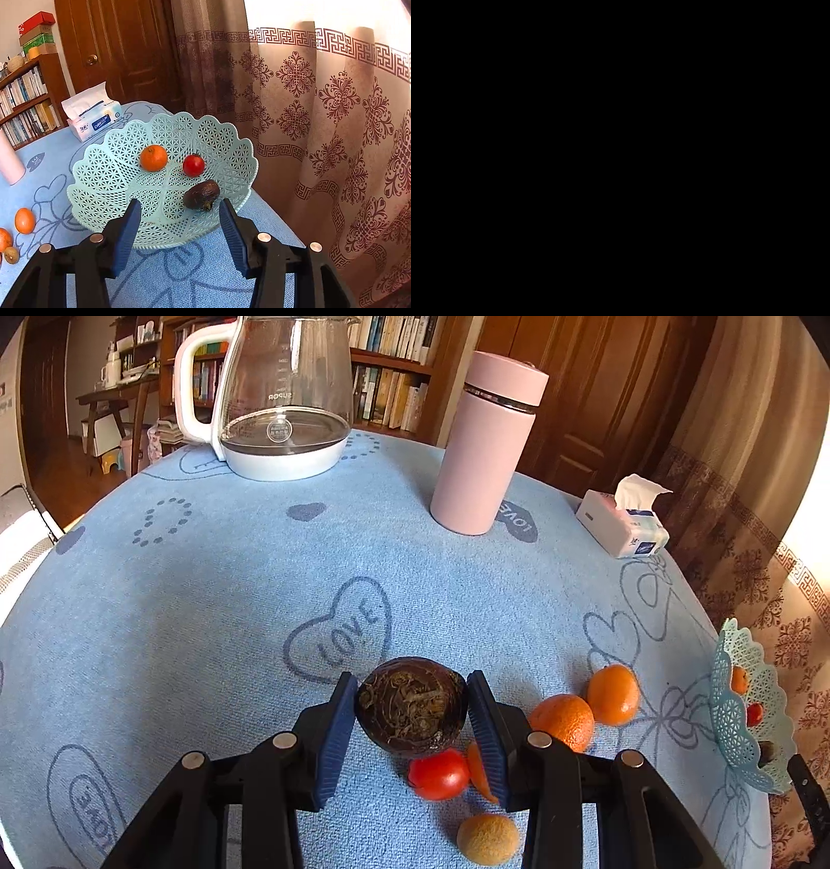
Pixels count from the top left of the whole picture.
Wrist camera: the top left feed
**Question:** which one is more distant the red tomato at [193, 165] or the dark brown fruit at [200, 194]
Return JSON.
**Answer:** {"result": "red tomato"}

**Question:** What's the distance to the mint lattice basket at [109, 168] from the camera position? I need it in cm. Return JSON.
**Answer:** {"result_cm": 25}

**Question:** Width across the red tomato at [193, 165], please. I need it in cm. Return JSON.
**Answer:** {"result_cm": 3}

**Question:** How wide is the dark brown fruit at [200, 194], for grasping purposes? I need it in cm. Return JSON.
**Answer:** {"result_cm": 4}

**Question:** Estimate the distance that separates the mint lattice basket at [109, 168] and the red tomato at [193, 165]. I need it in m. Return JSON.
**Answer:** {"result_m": 0.12}

